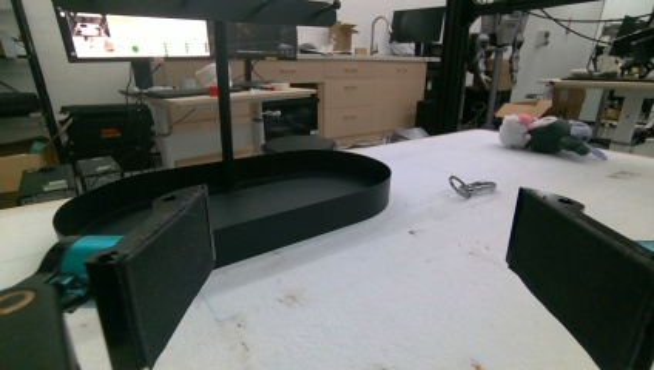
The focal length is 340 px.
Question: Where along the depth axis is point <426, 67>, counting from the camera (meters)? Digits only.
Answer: 3.50

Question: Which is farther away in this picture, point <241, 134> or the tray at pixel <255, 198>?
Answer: point <241, 134>

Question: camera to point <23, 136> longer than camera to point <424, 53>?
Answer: No

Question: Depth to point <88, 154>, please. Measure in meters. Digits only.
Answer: 2.36

